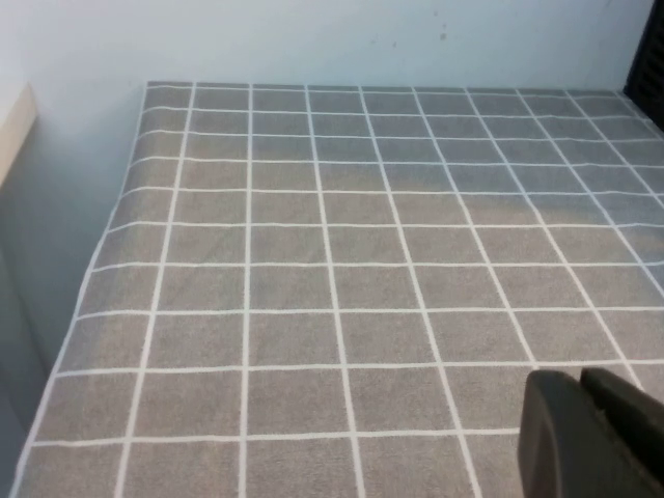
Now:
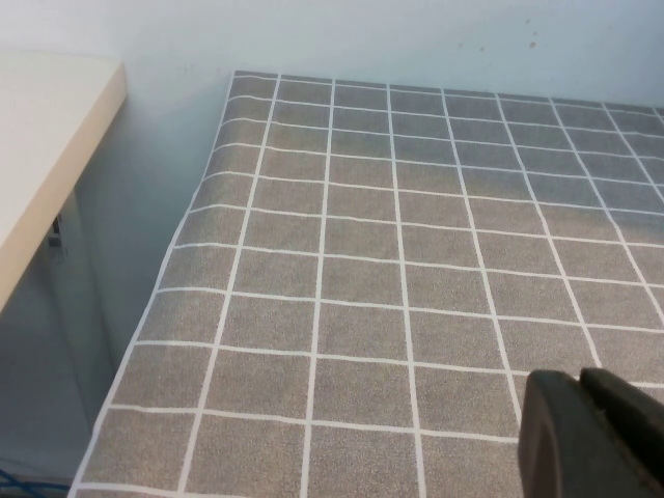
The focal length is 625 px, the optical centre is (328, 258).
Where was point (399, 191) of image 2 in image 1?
[324, 193]
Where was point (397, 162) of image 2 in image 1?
[320, 163]
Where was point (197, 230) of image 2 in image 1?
[116, 251]
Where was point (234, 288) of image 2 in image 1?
[159, 308]
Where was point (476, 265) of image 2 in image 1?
[403, 260]
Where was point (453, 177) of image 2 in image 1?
[376, 174]
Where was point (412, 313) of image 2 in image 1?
[343, 315]
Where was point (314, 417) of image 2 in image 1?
[249, 432]
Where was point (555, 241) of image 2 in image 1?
[478, 229]
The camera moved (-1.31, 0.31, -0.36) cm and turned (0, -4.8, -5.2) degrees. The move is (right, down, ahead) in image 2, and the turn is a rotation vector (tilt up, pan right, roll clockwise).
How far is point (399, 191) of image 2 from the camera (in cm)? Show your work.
Match in image 1: (324, 193)
Lens distortion: small
With the camera's turn undone = (324, 193) rotated by (0, 4.8, 5.2) degrees = (382, 195)
Parallax in x = 382 - 399 = -17 px
Pixels from centre = 382 - 328 = 54 px
Depth = (focal length * move right - pixels from centre * move ahead) / parallax = (625 * (-1.31) - 54 * (-0.36)) / (-17) = (-818.75 - (-19.44)) / (-17) = -799.31 / (-17) = 47.0 cm
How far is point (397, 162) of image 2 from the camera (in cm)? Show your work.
Match in image 1: (320, 163)
Lens distortion: small
With the camera's turn undone = (320, 163) rotated by (0, 4.8, 5.2) degrees = (381, 165)
Parallax in x = 381 - 397 = -16 px
Pixels from centre = 381 - 328 = 53 px
Depth = (focal length * move right - pixels from centre * move ahead) / parallax = (625 * (-1.31) - 53 * (-0.36)) / (-16) = (-818.75 - (-19.08)) / (-16) = -799.67 / (-16) = 50.0 cm
